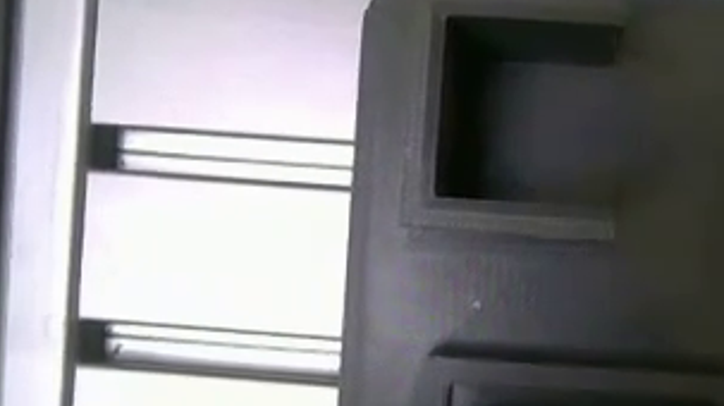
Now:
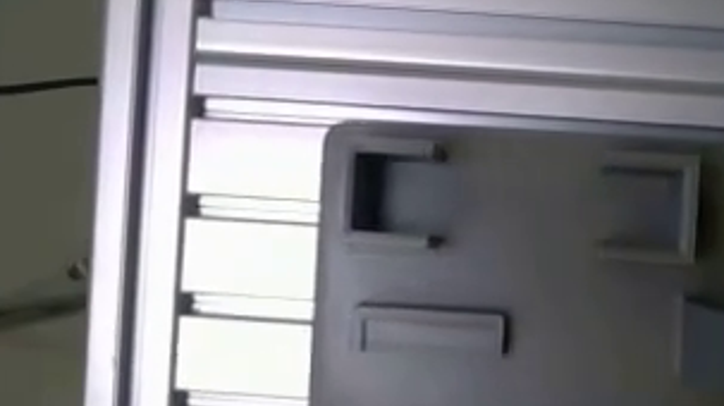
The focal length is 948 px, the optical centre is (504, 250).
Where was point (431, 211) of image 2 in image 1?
[582, 158]
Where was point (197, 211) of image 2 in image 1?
[114, 160]
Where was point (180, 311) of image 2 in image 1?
[82, 355]
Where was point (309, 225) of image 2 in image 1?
[335, 189]
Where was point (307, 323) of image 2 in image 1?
[330, 381]
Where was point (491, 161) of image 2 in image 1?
[704, 61]
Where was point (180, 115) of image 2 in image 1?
out of view
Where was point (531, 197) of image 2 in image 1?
out of view
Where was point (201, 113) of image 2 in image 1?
out of view
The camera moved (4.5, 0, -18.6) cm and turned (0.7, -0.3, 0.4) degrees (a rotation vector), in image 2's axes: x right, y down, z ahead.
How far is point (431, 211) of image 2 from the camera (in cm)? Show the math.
Match in image 1: (582, 158)
Lens distortion: small
With the camera's turn undone = (582, 158) rotated by (-0.7, 0.3, -0.4) degrees = (586, 169)
Shift in x = 586 - 431 = 155 px
Pixels from centre = 586 - 504 = 82 px
Depth = (focal length · move right - pixels from centre · move ahead) / shift = (948 · 4.5 - 82 · (-18.6)) / 155 = (4266 - (-1525.2)) / 155 = 5791.2 / 155 = 37.4 cm
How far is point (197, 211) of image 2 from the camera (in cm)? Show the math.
Match in image 1: (114, 160)
Lens distortion: small
With the camera's turn undone = (114, 160) rotated by (-0.7, 0.3, -0.4) degrees = (120, 175)
Shift in x = 120 - 197 = -77 px
Pixels from centre = 120 - 504 = -384 px
Depth = (focal length · move right - pixels from centre · move ahead) / shift = (948 · 4.5 - (-384) · (-18.6)) / (-77) = (4266 - 7142.4) / (-77) = -2876.4 / (-77) = 37.4 cm
